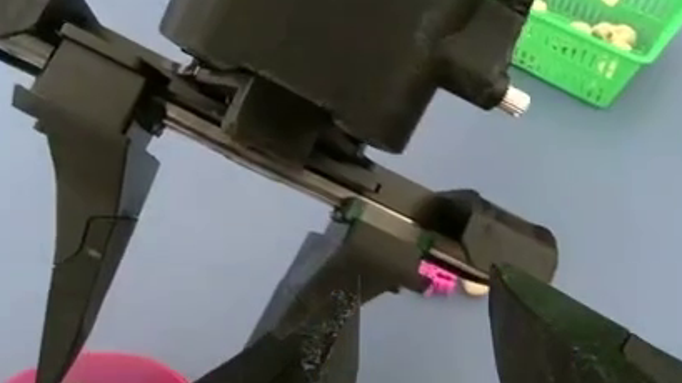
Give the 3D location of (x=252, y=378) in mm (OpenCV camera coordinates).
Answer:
(-10, 21, 62)

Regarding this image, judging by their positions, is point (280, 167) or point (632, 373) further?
point (280, 167)

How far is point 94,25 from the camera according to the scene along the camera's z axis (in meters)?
0.145

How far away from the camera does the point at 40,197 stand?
1.094ft

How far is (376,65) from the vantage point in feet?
0.323

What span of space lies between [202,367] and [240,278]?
52 mm

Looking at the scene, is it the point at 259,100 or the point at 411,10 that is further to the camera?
the point at 259,100

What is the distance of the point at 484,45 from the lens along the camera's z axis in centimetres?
10.0

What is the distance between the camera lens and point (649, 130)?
380mm

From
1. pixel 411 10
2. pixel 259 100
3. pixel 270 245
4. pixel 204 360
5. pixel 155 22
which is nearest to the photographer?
pixel 411 10

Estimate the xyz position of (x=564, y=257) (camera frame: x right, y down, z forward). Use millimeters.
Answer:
(131, 39, 311)

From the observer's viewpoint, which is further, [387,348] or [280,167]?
[387,348]

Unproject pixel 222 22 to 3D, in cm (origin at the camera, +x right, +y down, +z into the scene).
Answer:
(-2.1, -3.0, 9.8)

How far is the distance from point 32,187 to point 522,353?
33.7cm

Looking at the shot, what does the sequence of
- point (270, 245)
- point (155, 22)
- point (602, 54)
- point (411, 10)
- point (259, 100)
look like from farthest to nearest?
1. point (155, 22)
2. point (602, 54)
3. point (270, 245)
4. point (259, 100)
5. point (411, 10)

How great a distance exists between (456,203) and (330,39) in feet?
0.250

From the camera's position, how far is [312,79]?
9.9 centimetres

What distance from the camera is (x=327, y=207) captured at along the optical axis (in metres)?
0.330

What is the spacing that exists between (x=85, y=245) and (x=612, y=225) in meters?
0.298

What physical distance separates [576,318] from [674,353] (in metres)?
0.250

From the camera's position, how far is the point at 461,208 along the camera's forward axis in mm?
154

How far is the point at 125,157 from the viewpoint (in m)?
0.136

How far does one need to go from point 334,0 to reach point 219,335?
0.726 ft
